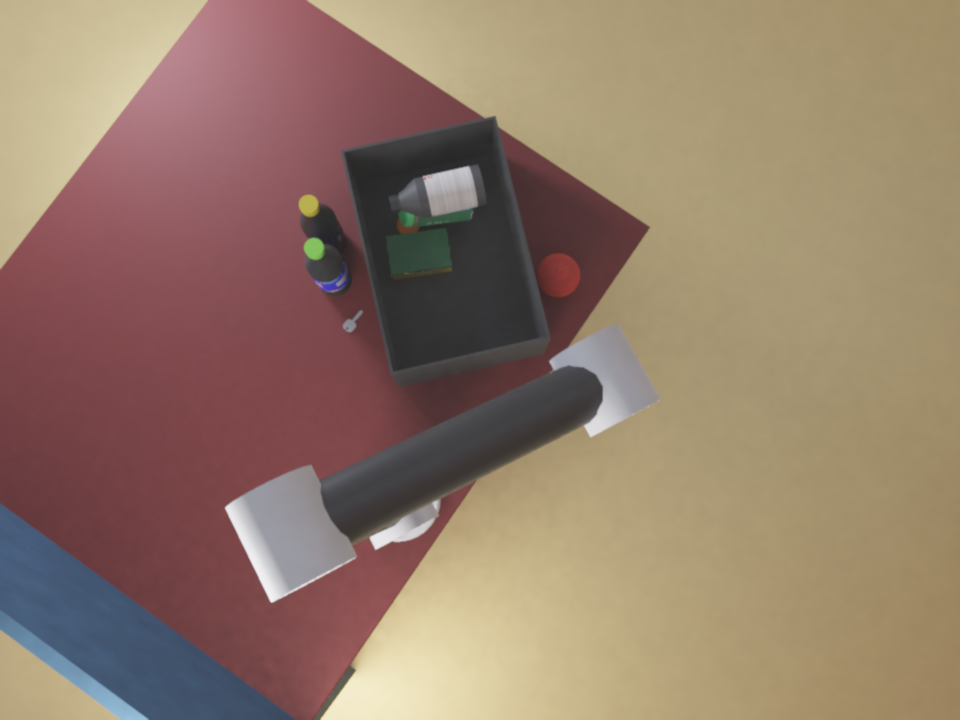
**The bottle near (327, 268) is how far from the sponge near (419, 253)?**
approx 0.2 metres

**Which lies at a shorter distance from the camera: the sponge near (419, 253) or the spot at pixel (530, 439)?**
The spot at pixel (530, 439) is nearer the lens.

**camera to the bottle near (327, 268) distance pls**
Close to 1.6 metres.

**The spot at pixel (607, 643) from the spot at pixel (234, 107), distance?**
~1.4 metres

